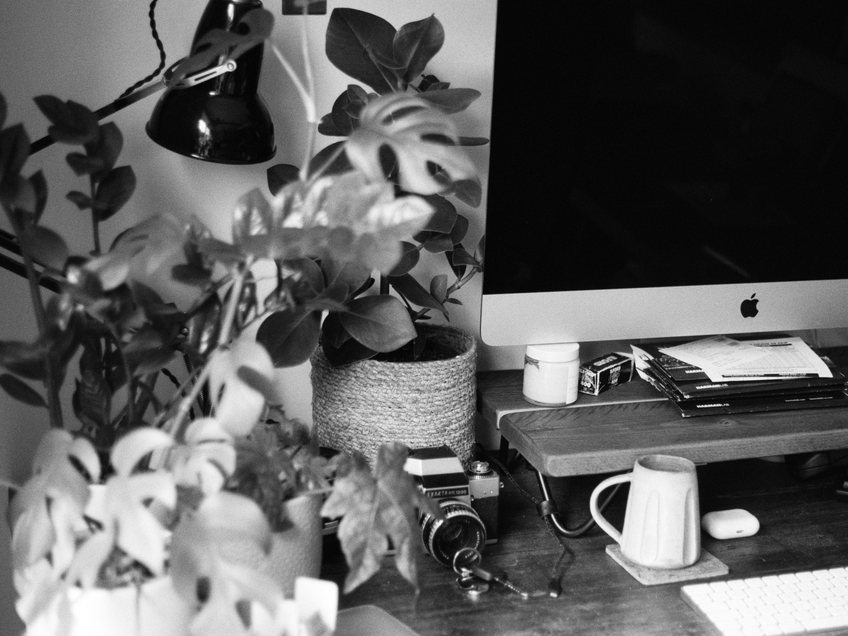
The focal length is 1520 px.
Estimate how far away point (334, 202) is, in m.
1.17
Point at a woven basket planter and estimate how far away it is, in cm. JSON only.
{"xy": [398, 401], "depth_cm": 153.4}
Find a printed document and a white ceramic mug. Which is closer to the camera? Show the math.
Printed document: pixel (750, 358), depth: about 167.3 cm
White ceramic mug: pixel (656, 513), depth: about 147.7 cm
Depths: 147.7 < 167.3
Closer to the camera: white ceramic mug
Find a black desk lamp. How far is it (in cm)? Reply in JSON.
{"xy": [218, 94], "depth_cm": 144.6}
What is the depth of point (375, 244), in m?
1.16
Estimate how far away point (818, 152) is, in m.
1.66
